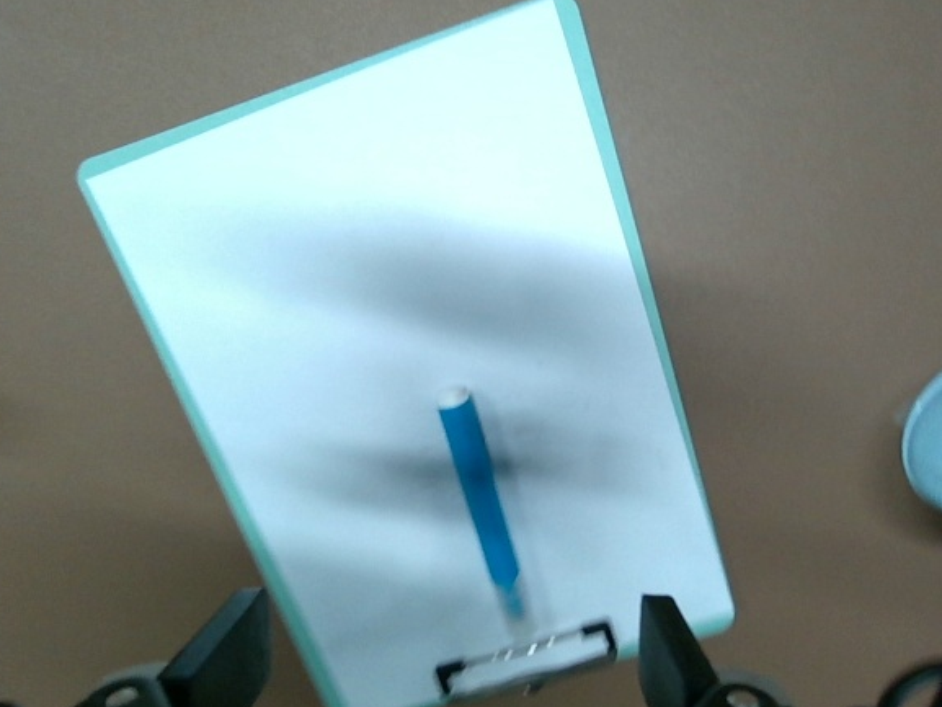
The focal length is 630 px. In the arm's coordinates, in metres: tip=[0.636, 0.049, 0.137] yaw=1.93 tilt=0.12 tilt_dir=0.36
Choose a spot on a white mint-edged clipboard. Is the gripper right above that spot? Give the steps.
White mint-edged clipboard: pixel (384, 312)
Going straight down, the gripper lands at: (474, 447)
Offset right in the picture ≈ -0.040 m
Offset up in the picture ≈ 0.060 m
Picture right, in the arm's axes = (cos(yaw), sin(yaw)) = (cos(1.93), sin(1.93)) = (-0.352, 0.936)
Picture up, in the arm's axes = (-sin(yaw), cos(yaw)) = (-0.936, -0.352)
Move = offset right × picture right + offset up × picture up = -0.040 × (-0.352, 0.936) + 0.060 × (-0.936, -0.352) = (-0.042, -0.059) m
Goal = tip + move = (0.636, 0.049) + (-0.042, -0.059) = (0.594, -0.010) m
Length of the move = √((-0.042)² + (-0.059)²) = 0.072 m
Lined up (within 0.02 m)? 0.072 ≥ 0.02, so no
